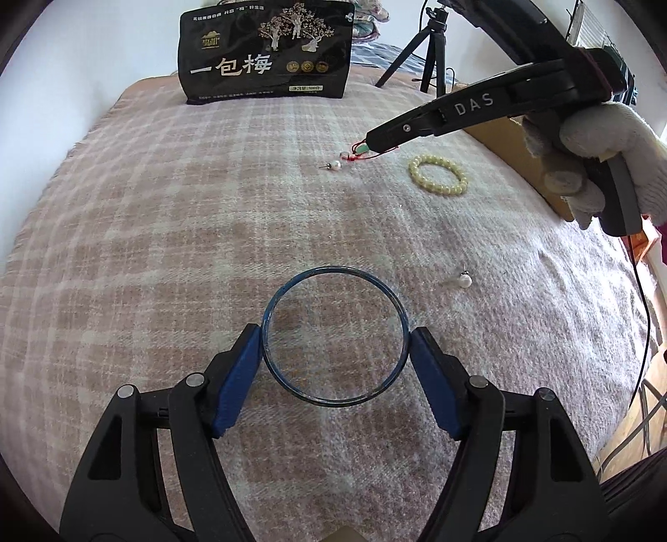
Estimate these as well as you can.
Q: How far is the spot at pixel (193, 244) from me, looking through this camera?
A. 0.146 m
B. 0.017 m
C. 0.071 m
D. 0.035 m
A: A
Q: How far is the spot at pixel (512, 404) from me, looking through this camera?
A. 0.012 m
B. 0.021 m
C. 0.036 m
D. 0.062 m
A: D
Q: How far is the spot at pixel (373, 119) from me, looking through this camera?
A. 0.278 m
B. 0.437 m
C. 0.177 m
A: A
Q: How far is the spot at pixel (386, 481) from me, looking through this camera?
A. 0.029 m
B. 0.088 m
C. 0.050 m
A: B
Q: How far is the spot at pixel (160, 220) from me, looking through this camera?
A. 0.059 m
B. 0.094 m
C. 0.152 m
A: C
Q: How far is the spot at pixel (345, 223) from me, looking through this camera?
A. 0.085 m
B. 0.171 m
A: B
